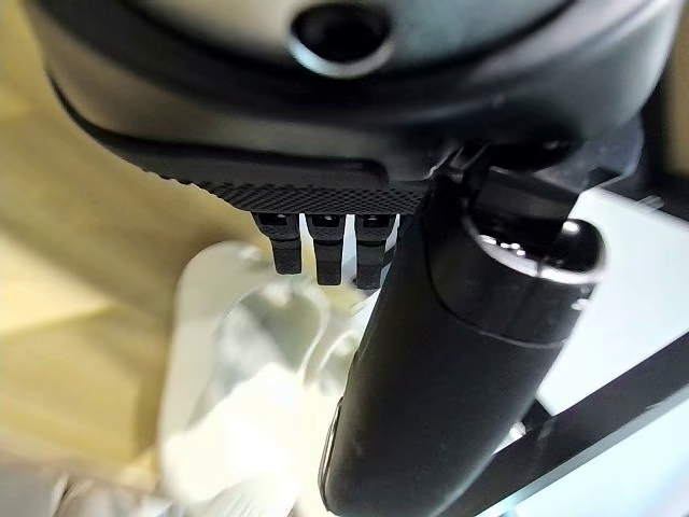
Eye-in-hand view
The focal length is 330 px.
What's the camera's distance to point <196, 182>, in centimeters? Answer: ~6.5 centimeters.
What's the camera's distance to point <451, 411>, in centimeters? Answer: ~7.1 centimeters.
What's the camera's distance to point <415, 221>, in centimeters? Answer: ~6.3 centimeters.
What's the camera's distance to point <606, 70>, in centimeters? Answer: ~4.4 centimeters.
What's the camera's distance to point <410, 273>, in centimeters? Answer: ~6.3 centimeters.
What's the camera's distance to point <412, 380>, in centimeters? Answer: ~7.0 centimeters.
